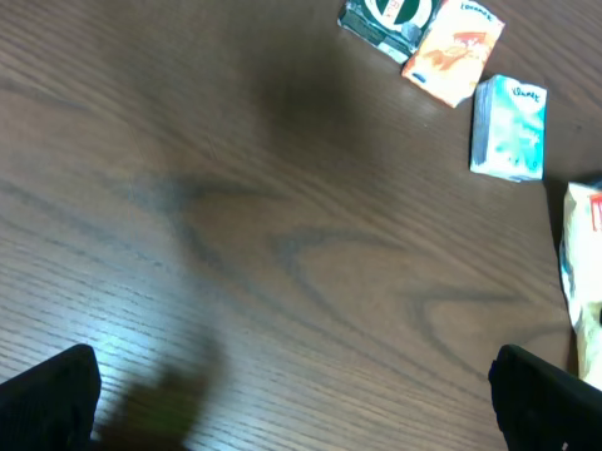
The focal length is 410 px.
(1) How far apart are the surface at (519, 135) and the surface at (161, 54) in real space, point to point (cm)? A rough figure will do. Leave out the unit.
Solution: 27
(2) What's the range from the camera to the surface at (20, 41) (cm)? A rough figure will do. Leave out the unit.
Solution: 25
(3) I want to know how far the surface at (497, 112) is from the camera. Use cm. A rough figure will do. Leave out the unit.
Solution: 31
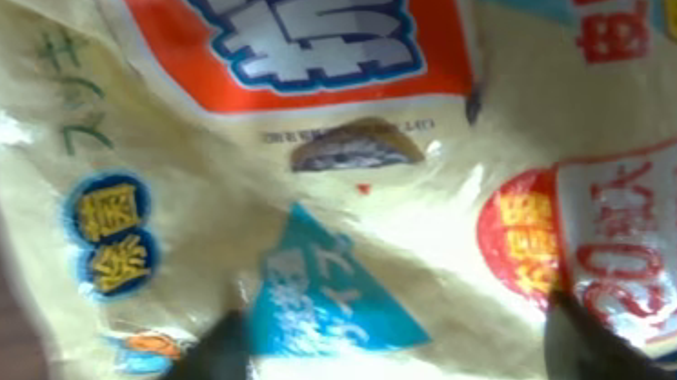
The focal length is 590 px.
(4) How far apart are the surface at (432, 215) and the surface at (57, 215) in real space, point to point (cm)? A rough figure will do. Leave out the unit.
Solution: 6
(5) What's the range from the camera to the surface at (57, 215) (cm)? A rough figure will do. Leave out the unit.
Solution: 10
(6) I want to know how far the surface at (139, 188) is from the camera. Use cm. A rough figure will do. Leave out the unit.
Solution: 10
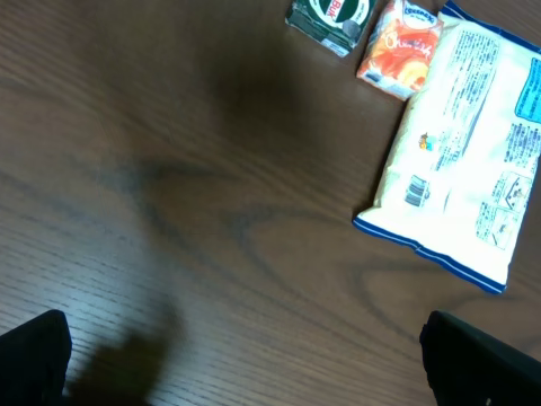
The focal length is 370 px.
(7) How far apart are the surface at (490, 296) and the surface at (540, 264) in real space, point to point (cm)? A rough figure will do. Leave out the unit.
Solution: 7
(8) What's the range from the camera to the surface at (540, 264) (cm)? A rough figure will do. Leave out the unit.
Solution: 39
(9) I want to know how far the surface at (419, 102) is from the camera. Use cm. A rough figure will do. Leave out the unit.
Solution: 32
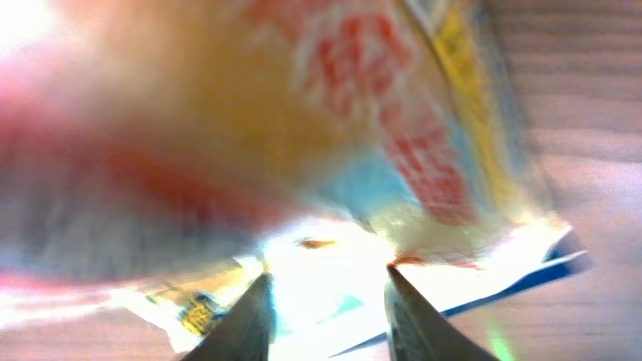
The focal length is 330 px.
(10) How far apart are the surface at (176, 128) and the surface at (236, 36) in real space, point to point (cm)? A rough figure will do. Leave out the unit.
Solution: 3
(11) What's the range from the camera to the surface at (487, 56) (cm)? A rough figure will do. Leave out the unit.
Solution: 8
(12) I want to know how far the surface at (519, 148) is from the camera. Use cm. A rough figure will do. Leave out the unit.
Solution: 10
